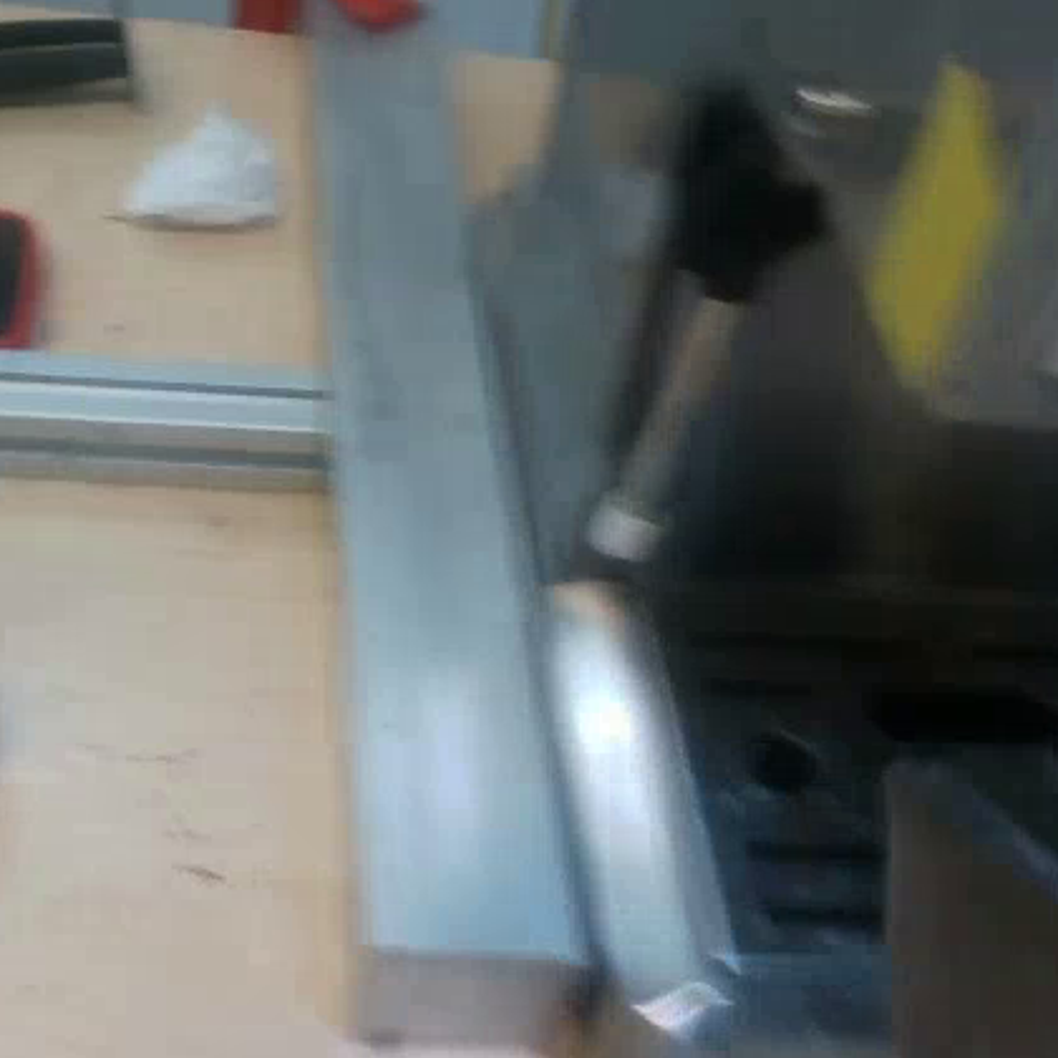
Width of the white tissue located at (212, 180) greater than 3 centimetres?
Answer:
yes
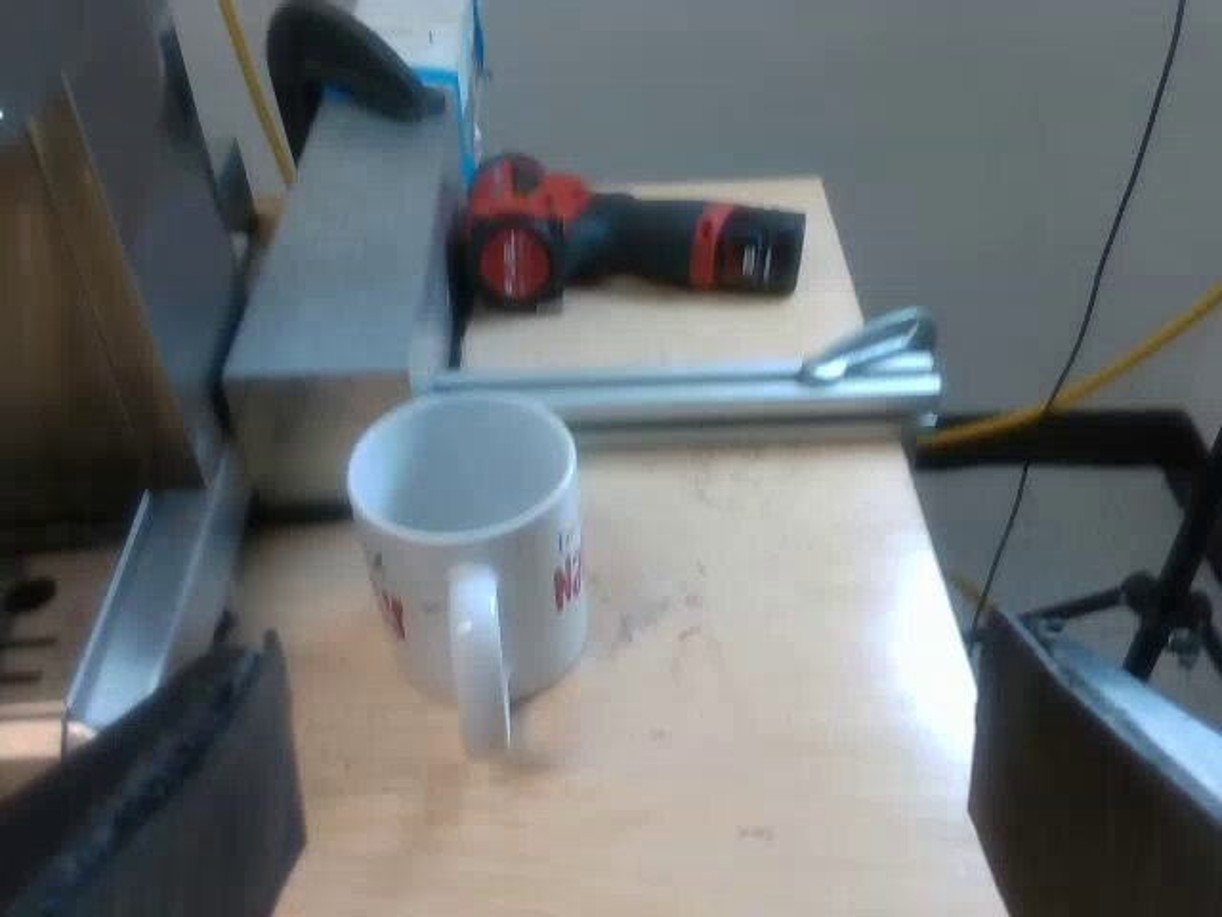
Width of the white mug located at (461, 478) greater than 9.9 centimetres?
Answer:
no
